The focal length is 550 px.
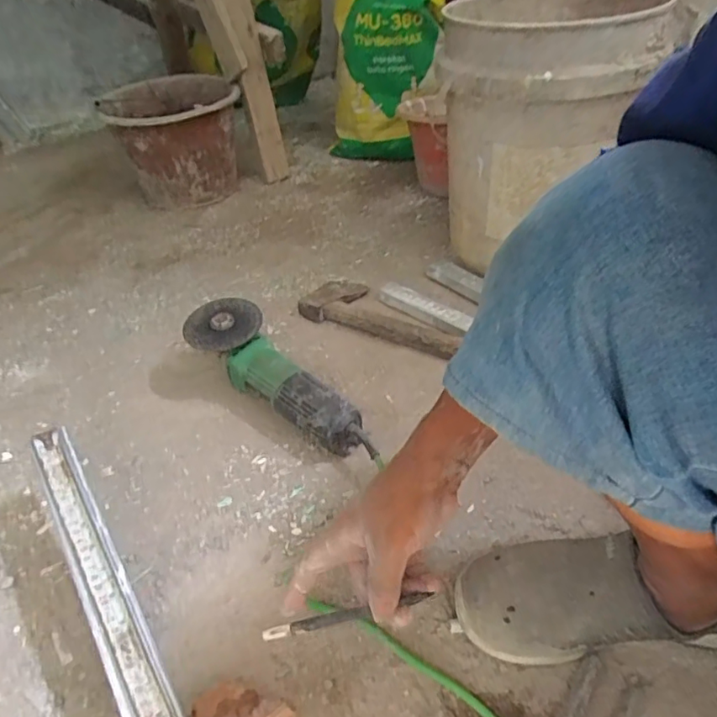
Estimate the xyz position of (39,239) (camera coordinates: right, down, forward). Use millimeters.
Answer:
(-611, -229, 1070)

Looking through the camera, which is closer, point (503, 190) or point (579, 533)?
point (579, 533)

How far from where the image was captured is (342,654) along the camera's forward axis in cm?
46.6

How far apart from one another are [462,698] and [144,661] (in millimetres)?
246

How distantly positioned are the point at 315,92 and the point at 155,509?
1.568m

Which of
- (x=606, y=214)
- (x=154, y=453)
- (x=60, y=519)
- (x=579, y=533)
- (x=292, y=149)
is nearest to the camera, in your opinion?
(x=606, y=214)

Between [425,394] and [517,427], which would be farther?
[425,394]

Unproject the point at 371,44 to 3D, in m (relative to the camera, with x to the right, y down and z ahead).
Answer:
(0.028, -0.645, 1.145)

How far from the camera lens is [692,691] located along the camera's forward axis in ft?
1.438

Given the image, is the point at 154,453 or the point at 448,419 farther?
the point at 154,453

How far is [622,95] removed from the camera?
0.684 metres

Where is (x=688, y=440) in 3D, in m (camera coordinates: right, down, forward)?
(0.143, 0.035, 0.238)

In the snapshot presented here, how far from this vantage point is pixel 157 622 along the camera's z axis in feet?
1.598

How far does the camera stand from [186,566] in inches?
20.95

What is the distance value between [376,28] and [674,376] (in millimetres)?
1111

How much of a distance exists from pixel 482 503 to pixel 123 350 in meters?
0.542

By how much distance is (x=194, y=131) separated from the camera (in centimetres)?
101.2

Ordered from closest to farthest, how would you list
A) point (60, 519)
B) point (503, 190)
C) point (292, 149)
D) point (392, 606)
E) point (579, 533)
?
point (392, 606) < point (60, 519) < point (579, 533) < point (503, 190) < point (292, 149)

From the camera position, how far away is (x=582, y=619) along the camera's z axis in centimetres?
43.1

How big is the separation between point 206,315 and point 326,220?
0.480 m

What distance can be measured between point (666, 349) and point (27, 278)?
101.3cm

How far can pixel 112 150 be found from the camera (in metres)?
1.354

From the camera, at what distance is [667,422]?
0.770 ft
